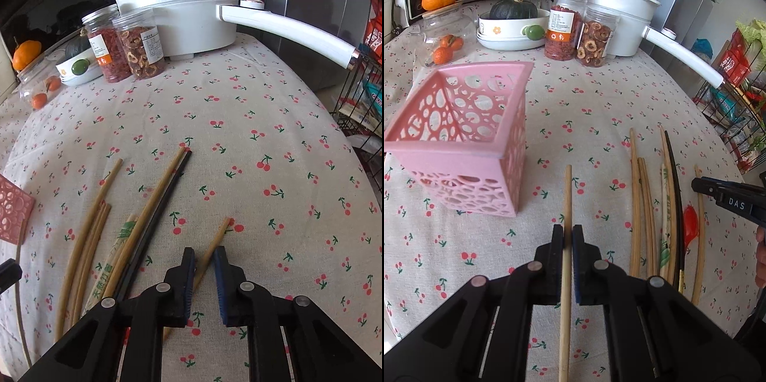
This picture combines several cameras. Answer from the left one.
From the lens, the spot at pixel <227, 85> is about eight inches away.
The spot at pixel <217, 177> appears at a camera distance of six inches.
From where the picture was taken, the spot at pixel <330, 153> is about six inches away.
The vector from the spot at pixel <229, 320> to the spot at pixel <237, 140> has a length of six inches.
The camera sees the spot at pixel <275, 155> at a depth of six inches.
